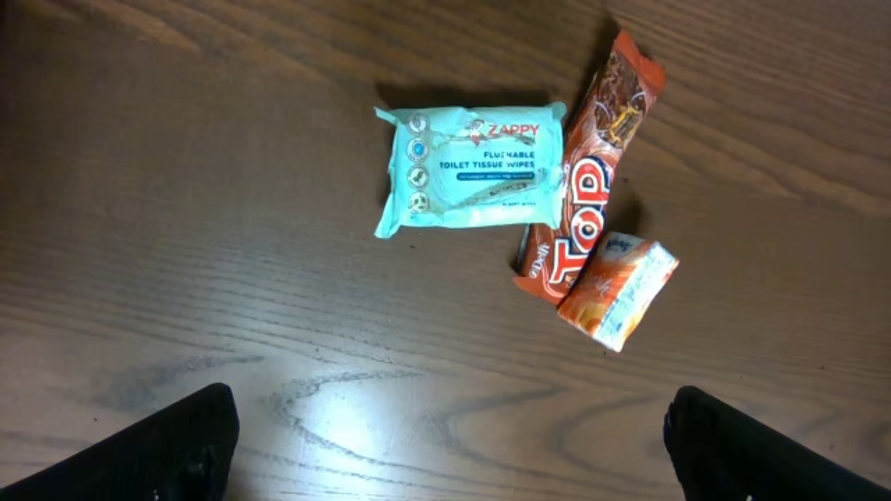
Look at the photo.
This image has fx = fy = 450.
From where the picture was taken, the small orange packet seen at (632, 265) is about 28.5 cm away.
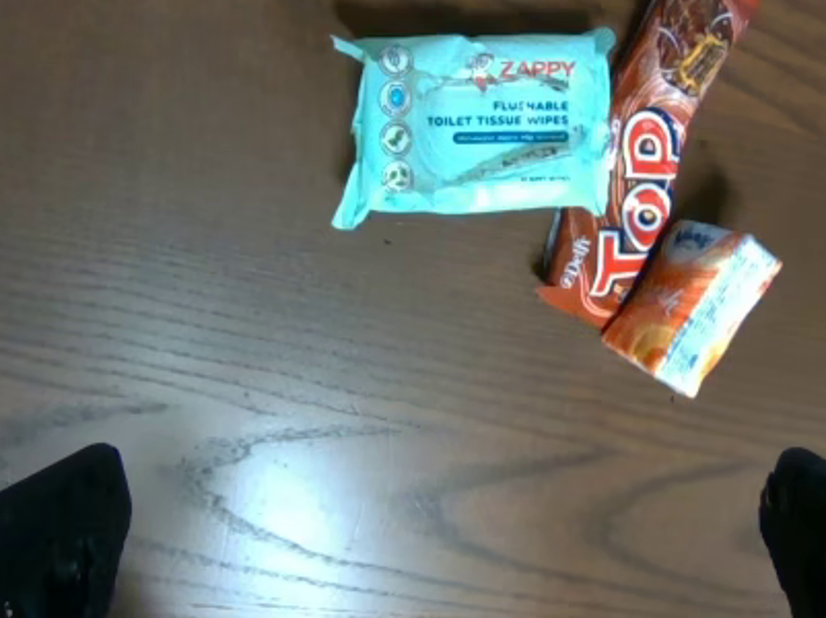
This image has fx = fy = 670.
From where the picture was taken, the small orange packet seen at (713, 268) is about 28.5 cm away.
